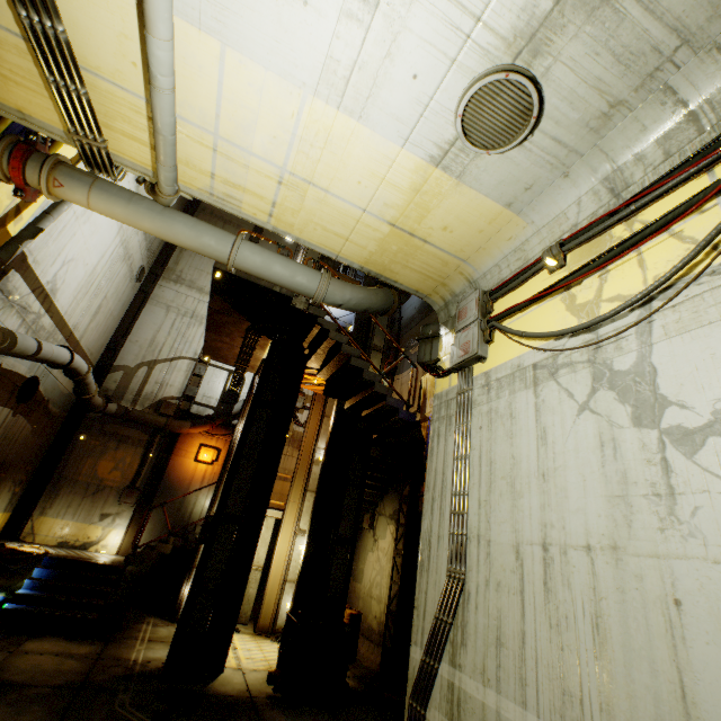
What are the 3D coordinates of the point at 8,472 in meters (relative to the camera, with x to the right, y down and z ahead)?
(-10.52, 3.35, 10.77)

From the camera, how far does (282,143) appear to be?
174 inches

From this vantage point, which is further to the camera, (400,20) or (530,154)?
(530,154)

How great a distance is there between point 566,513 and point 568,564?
41 centimetres

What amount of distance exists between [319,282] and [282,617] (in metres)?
11.6

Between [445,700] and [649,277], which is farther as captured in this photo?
[445,700]

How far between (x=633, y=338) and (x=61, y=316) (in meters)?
13.4

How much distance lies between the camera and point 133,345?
15406mm

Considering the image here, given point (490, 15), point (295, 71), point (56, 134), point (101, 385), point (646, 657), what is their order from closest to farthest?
point (646, 657)
point (490, 15)
point (295, 71)
point (56, 134)
point (101, 385)

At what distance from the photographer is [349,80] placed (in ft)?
12.1

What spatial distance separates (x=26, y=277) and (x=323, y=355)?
7.20 m

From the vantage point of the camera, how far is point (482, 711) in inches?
130

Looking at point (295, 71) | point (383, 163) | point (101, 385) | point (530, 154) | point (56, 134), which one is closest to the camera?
point (295, 71)

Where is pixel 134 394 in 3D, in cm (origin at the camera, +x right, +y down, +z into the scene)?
(-926, 141, 1477)

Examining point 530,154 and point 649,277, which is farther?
point 530,154

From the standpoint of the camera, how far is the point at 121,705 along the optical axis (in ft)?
19.5

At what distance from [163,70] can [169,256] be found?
608 inches

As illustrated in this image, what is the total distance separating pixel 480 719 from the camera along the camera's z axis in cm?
329

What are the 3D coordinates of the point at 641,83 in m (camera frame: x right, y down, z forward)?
(2.57, -2.53, 3.30)

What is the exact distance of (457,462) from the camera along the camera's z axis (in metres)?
4.73

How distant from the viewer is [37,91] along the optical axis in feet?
14.3

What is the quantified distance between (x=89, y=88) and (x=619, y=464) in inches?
266

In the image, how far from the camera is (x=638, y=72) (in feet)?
10.6
